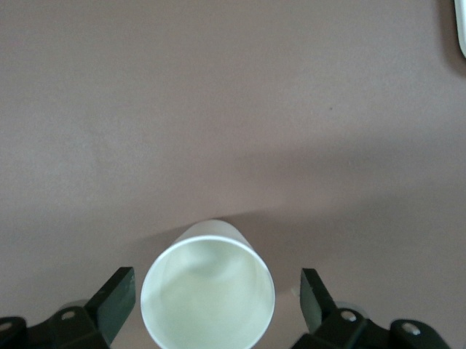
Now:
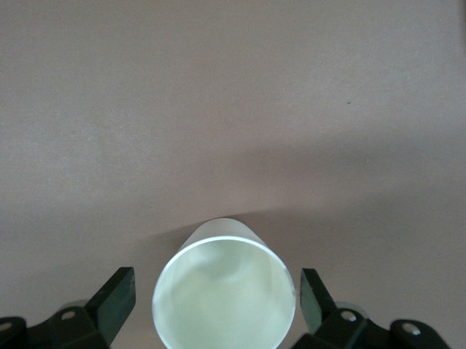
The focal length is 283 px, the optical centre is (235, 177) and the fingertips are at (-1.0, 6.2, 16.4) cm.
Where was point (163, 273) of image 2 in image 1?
[150, 273]
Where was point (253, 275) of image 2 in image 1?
[238, 274]
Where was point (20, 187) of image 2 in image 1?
[19, 192]
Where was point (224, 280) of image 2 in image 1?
[213, 279]
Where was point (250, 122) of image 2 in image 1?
[236, 128]
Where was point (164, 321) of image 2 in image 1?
[154, 319]
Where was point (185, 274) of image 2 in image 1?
[175, 274]
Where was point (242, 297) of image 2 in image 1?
[229, 294]
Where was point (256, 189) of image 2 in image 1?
[244, 191]
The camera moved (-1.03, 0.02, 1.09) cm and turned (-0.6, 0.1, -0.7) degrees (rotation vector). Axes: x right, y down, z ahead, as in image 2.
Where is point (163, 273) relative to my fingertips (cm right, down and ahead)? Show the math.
Match in image 1: (150, 273)
Lens distortion: small
With the camera's turn undone = (150, 273) rotated by (0.6, -0.1, 0.7) degrees = (149, 269)
Parallax in x = 149 - 163 = -14 px
Pixels from centre = 149 - 235 = -86 px
Depth = (focal length * move right - pixels from centre * move ahead) / parallax = (283 * (-1.03) - (-86) * 1.09) / (-14) = (-291.49 - (-93.74)) / (-14) = -197.75 / (-14) = 14.1 cm
Right of the camera = (x - centre x) * depth / focal length = (163 - 235) * 14.1 / 283 = -3.6 cm
Down from the camera = (y - centre y) * depth / focal length = (273 - 177) * 14.1 / 283 = 4.8 cm
From the fingertips = (right, down, depth) - fingertips = (-3.6, 4.8, 14.1) - (-1.0, 6.2, 16.4) = (-2.6, -1.4, -2.3) cm
Between the fingers? maybe
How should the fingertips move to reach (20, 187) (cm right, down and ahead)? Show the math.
Match in image 1: (19, 192)
Lens distortion: small
With the camera's turn undone = (19, 192) rotated by (0.6, -0.1, 0.7) degrees = (18, 186)
Parallax in x = 18 - 20 = -2 px, too small to triangulate
Depth by eye ~ 21.8 cm
Right of the camera ~ -16.7 cm
Down from the camera ~ 0.7 cm
From the fingertips = (right, down, depth) - fingertips = (-16.7, 0.7, 21.8) - (-1.0, 6.2, 16.4) = (-15.7, -5.5, 5.4) cm
Between the fingers? no
